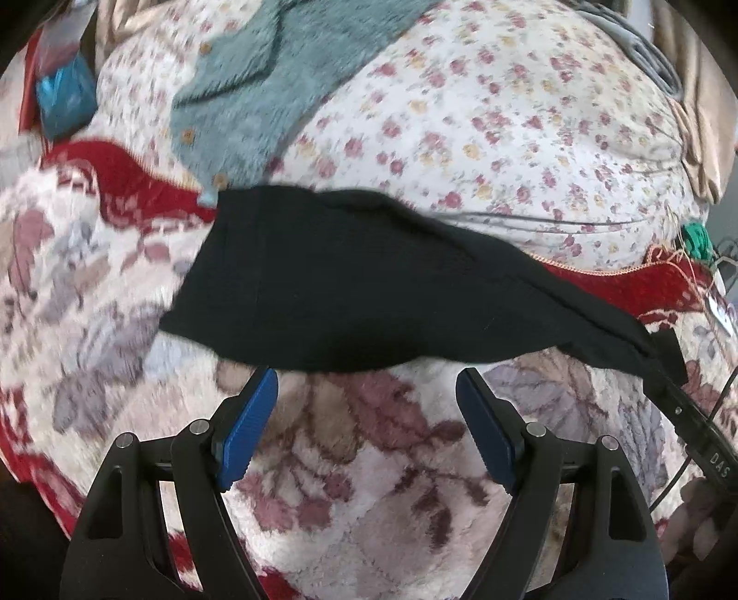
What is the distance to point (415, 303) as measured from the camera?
234 millimetres

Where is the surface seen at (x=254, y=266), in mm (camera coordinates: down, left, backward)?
(-32, 97, -235)

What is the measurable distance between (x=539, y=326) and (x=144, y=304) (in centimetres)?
34.9

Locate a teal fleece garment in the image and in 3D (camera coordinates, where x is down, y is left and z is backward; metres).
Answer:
(276,83), at (-0.323, 0.131, -0.313)

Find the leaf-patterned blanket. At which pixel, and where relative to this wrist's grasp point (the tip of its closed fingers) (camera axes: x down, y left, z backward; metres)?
(350, 466), offset (0.060, 0.008, -0.014)

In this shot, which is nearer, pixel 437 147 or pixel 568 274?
pixel 437 147

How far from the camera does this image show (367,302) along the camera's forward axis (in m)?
0.226

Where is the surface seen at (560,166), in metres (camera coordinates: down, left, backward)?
(-0.226, -0.325, -0.350)

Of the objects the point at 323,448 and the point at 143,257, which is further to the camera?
the point at 143,257

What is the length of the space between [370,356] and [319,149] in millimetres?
311

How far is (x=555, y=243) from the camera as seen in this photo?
1.263 ft

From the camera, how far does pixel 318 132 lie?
35.3 centimetres

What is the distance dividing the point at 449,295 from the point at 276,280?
0.152 m

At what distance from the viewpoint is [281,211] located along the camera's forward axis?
312 millimetres

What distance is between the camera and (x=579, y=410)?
0.594 feet

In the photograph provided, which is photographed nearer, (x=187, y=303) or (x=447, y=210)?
(x=187, y=303)

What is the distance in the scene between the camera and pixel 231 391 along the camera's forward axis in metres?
0.163

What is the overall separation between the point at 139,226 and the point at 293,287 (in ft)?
0.948

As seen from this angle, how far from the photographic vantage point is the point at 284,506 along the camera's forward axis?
12.3 cm
